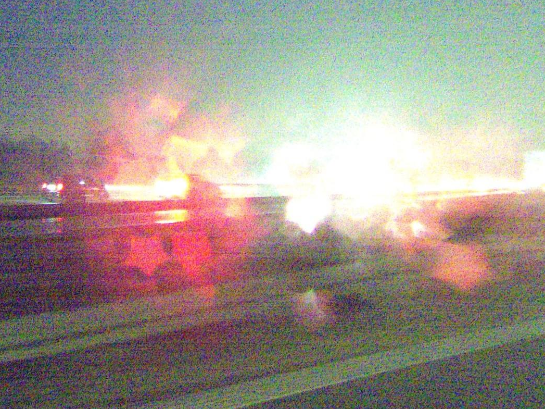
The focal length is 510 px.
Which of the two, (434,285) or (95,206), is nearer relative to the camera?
(434,285)

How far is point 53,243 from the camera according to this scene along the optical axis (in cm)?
978

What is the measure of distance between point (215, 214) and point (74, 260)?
10.1 metres

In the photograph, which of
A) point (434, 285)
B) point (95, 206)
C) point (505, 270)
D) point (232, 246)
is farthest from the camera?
point (95, 206)

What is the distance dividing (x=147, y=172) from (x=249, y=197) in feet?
30.1

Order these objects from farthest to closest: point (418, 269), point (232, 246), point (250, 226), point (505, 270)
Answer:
point (250, 226)
point (232, 246)
point (505, 270)
point (418, 269)

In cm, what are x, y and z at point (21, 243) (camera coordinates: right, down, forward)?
(-506, 78, 978)

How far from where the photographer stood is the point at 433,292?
682 cm

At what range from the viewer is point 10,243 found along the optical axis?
9.65 metres

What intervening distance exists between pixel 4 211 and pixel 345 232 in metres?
8.81

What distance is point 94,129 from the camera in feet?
40.1

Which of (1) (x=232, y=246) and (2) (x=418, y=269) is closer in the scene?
(2) (x=418, y=269)

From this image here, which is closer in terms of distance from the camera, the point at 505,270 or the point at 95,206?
the point at 505,270

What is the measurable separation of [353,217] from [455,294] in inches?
505

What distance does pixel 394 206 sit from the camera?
2693cm

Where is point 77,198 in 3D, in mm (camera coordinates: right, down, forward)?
(-4840, -121, 12227)

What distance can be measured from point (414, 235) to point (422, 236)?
7.6 inches

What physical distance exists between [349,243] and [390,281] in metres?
6.26

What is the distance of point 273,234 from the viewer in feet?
44.9

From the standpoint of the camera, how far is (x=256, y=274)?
26.5 feet

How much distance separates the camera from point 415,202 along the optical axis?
1275 inches

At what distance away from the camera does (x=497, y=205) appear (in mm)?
29547

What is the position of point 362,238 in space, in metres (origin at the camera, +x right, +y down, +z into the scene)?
(2.10, 0.78, 13.00)
